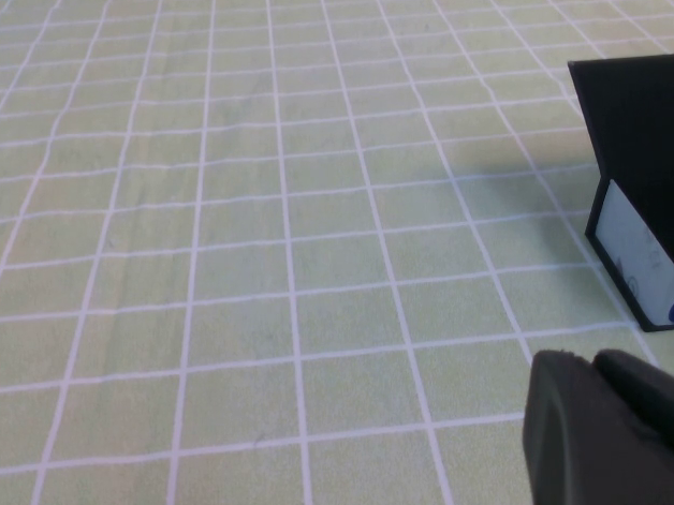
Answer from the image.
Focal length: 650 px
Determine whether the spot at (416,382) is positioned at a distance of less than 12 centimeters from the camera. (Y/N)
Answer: N
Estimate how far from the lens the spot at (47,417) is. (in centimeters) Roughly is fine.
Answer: 27 centimeters from the camera.
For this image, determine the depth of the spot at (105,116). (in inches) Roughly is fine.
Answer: Somewhere near 18 inches.
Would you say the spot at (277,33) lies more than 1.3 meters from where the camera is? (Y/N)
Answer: N
